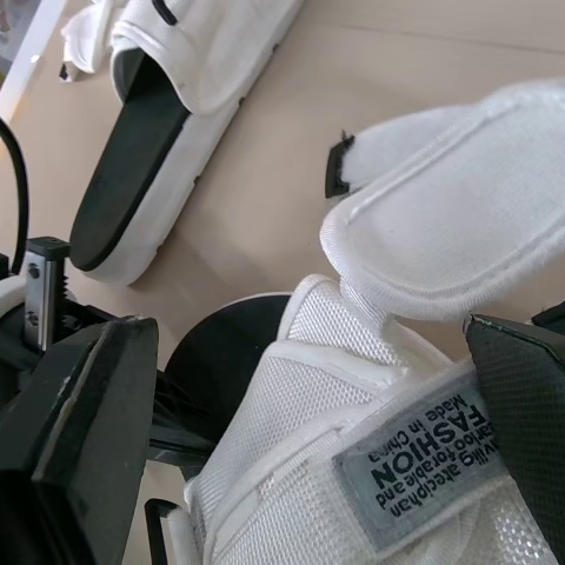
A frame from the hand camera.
The longest visible dimension of the grey label at (434, 452) is 3.0 centimetres.
